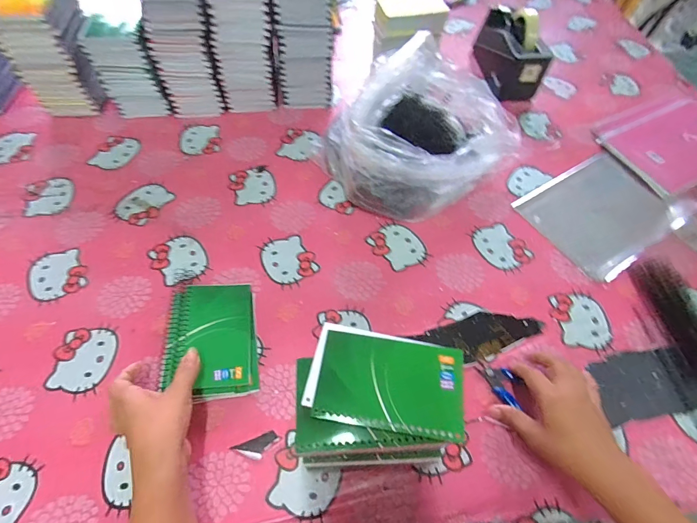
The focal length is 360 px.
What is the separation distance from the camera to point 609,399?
43.0 centimetres

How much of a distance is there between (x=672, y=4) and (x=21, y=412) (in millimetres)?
1880

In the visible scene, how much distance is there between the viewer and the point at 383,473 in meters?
0.39

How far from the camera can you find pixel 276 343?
46.0 centimetres

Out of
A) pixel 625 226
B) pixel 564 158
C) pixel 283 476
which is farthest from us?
pixel 564 158

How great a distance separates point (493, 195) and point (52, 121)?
2.658 feet

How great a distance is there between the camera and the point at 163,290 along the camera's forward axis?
0.49m

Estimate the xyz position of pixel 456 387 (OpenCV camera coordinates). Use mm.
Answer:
(97, 113, 323)

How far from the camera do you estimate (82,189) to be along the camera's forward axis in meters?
0.59

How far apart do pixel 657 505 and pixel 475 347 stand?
0.691ft

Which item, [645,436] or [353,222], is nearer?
[645,436]

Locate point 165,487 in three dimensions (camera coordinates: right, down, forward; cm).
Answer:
(-15.2, 18.7, 29.8)

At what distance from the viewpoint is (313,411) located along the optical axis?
0.31 meters

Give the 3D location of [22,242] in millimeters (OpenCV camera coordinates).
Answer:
(-480, -28, 532)

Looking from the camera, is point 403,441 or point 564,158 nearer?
point 403,441

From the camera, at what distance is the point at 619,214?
571 mm

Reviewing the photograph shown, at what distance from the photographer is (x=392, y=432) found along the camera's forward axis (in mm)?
305

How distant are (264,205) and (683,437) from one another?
61.2 cm

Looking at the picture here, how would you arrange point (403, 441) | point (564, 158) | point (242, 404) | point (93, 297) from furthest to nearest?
1. point (564, 158)
2. point (93, 297)
3. point (242, 404)
4. point (403, 441)

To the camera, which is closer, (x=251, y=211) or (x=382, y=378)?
(x=382, y=378)

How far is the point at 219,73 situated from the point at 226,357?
0.49 metres

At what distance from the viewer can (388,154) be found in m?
0.49

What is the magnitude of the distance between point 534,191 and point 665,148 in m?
0.27
